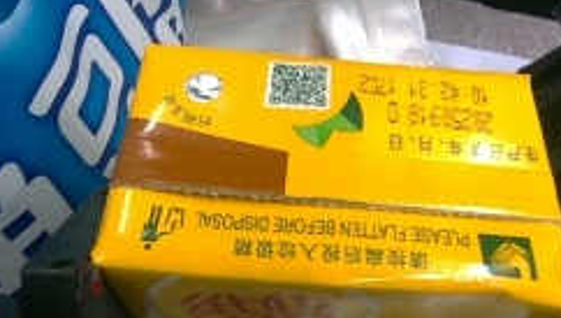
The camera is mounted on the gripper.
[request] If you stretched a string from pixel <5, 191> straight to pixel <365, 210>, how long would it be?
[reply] about 0.07m
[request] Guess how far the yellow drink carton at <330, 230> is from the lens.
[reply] about 0.06m
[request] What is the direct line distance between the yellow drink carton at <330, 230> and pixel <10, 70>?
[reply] about 0.07m
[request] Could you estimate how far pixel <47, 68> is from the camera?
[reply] about 0.10m
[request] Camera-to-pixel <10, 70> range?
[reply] about 0.09m
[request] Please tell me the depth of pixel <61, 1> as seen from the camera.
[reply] about 0.11m
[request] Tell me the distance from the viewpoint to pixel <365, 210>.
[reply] about 0.06m
